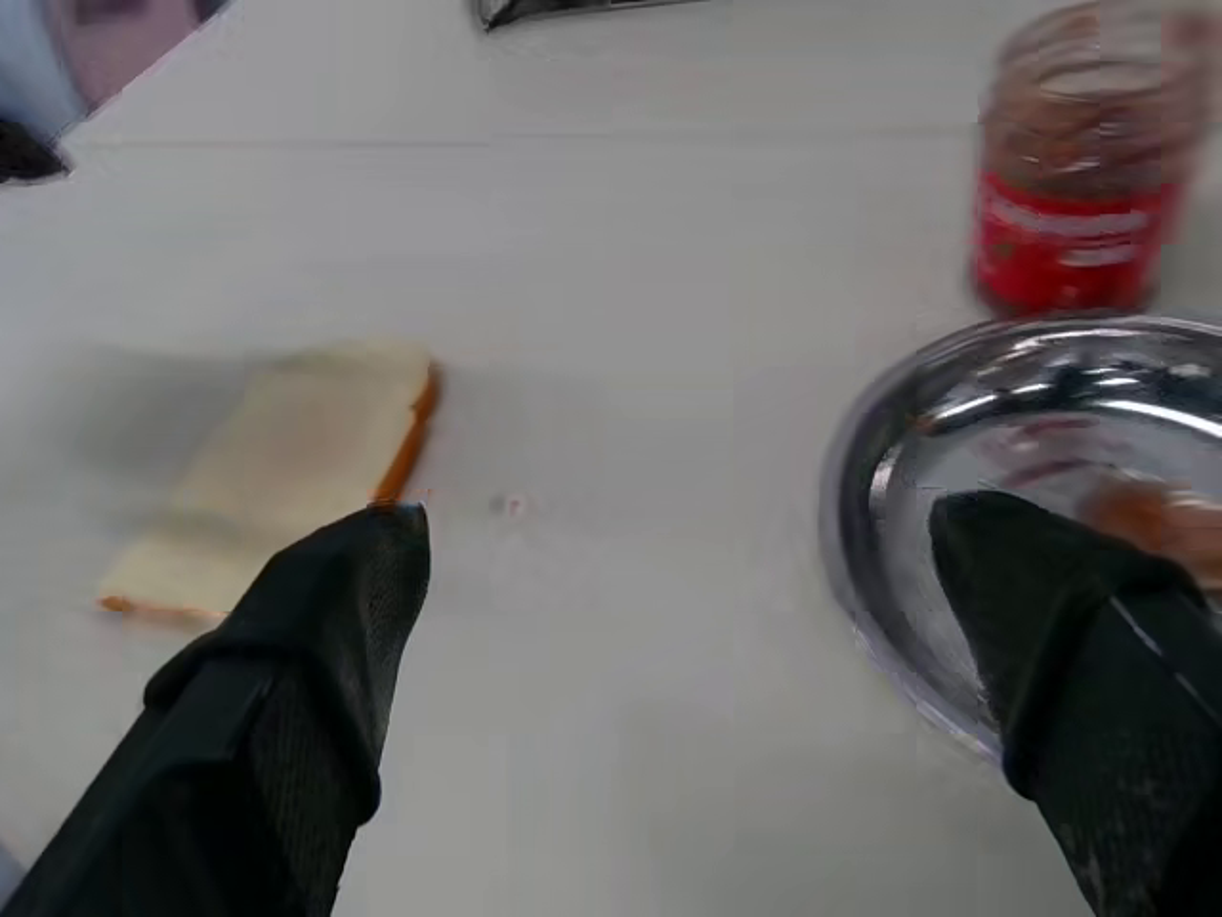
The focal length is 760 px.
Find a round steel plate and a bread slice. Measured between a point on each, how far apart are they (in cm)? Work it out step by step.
Round steel plate: pixel (1028, 409), depth ≈ 22.8 cm
Bread slice: pixel (319, 440), depth ≈ 30.6 cm
Difference in the image plane ≈ 24.4 cm
Depth difference = 30.6 − 22.8 = 7.8 cm
Straight-line distance = √(difference in the image plane² + depth difference²) = √(24.4² + 7.8²) = 25.6 cm
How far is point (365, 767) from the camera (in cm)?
7.5
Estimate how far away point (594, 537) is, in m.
0.250
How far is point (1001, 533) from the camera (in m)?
0.084
